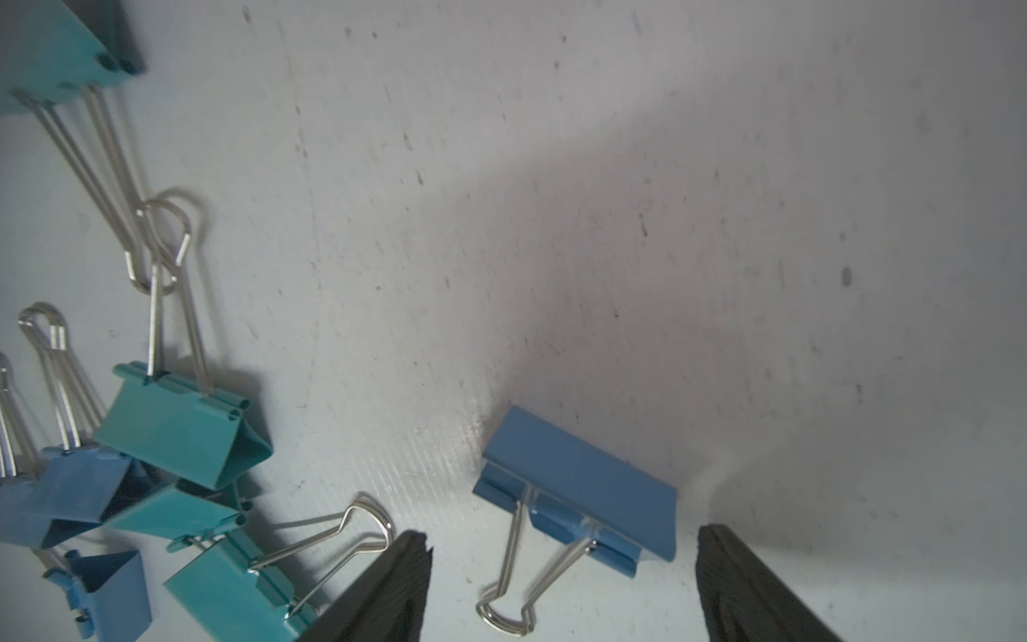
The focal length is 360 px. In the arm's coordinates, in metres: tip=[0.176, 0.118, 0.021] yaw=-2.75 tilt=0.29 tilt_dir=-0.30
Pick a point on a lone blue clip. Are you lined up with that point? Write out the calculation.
Lone blue clip: pixel (583, 472)
Spot straight below the gripper: (549, 532)
Error right in the picture ≈ 0.008 m
Error up in the picture ≈ 0.018 m
Picture right, in the arm's axes = (cos(yaw), sin(yaw)) = (cos(-2.75), sin(-2.75)) = (-0.924, -0.382)
Picture up, in the arm's axes = (-sin(yaw), cos(yaw)) = (0.382, -0.924)
Move = error right * picture right + error up * picture up = 0.008 * (-0.924, -0.382) + 0.018 * (0.382, -0.924) = (-0.001, -0.020) m
Goal = tip + move = (0.176, 0.118) + (-0.001, -0.020) = (0.175, 0.098) m
Length of the move = sqrt((-0.001)^2 + (-0.020)^2) = 0.02002 m
Lined up (within 0.02 m)? 0.02002 >= 0.02, so no
